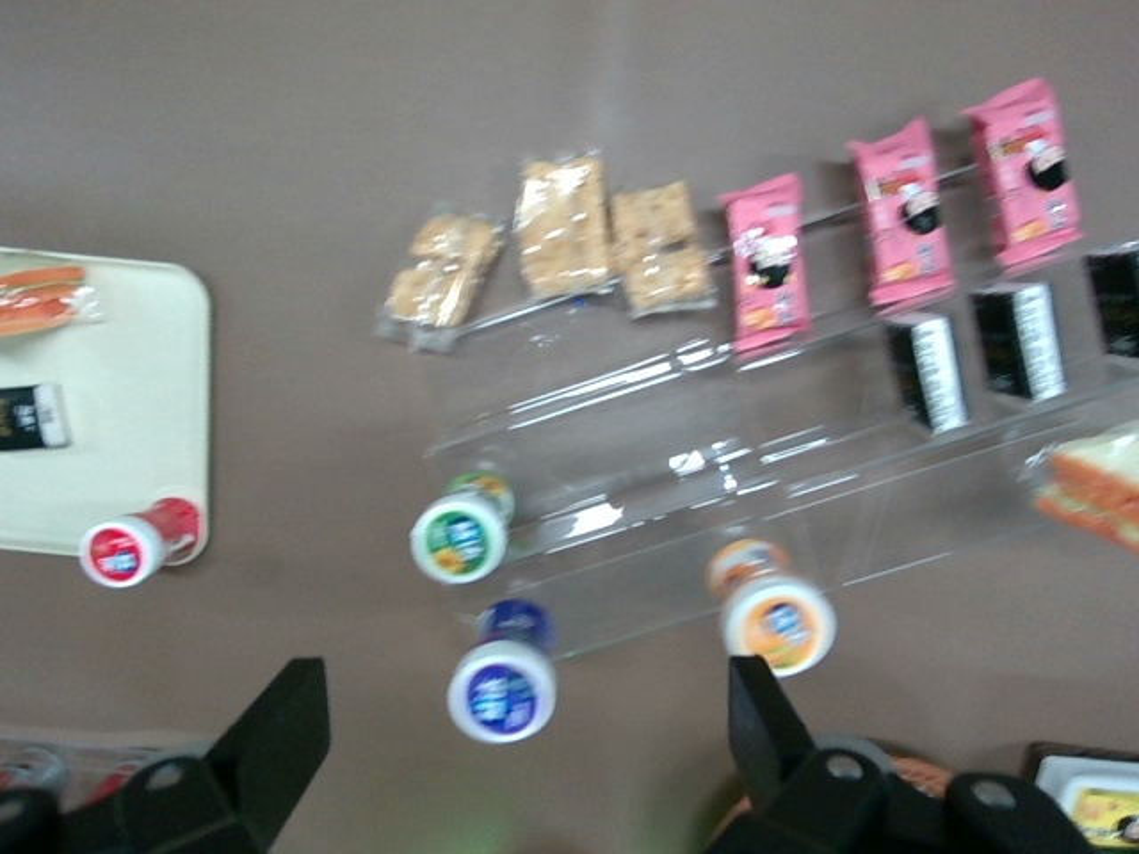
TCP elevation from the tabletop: 44 cm
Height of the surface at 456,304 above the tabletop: 4 cm
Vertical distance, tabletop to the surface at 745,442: 0 cm
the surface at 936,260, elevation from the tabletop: 6 cm
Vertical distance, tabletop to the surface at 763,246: 7 cm
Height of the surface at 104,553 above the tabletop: 9 cm
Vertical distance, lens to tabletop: 59 cm
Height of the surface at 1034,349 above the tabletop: 14 cm
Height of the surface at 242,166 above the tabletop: 0 cm
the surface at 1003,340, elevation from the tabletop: 12 cm
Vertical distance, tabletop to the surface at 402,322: 4 cm
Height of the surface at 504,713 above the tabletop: 23 cm
